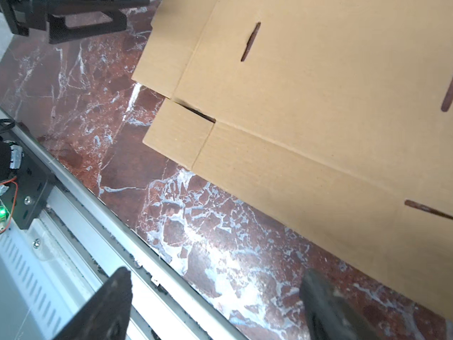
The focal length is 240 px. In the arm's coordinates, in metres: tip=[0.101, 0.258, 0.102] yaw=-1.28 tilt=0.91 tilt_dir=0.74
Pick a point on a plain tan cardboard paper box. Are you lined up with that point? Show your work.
Plain tan cardboard paper box: pixel (325, 135)
Where the gripper would land if lowered straight down: (272, 255)
Gap right in the image ≈ 0.046 m
Gap up in the image ≈ 0.076 m
Image right, in the arm's axes = (cos(yaw), sin(yaw)) = (cos(-1.28), sin(-1.28)) = (0.287, -0.958)
Image up, in the arm's axes = (-sin(yaw), cos(yaw)) = (0.958, 0.287)
Move = gap right * image right + gap up * image up = 0.046 * (0.287, -0.958) + 0.076 * (0.958, 0.287) = (0.086, -0.022) m
Target = tip + move = (0.101, 0.258) + (0.086, -0.022) = (0.187, 0.236) m
Distance to move = sqrt(0.086^2 + (-0.022)^2) = 0.089 m
Lined up (within 0.02 m)? 0.089 >= 0.02, so no
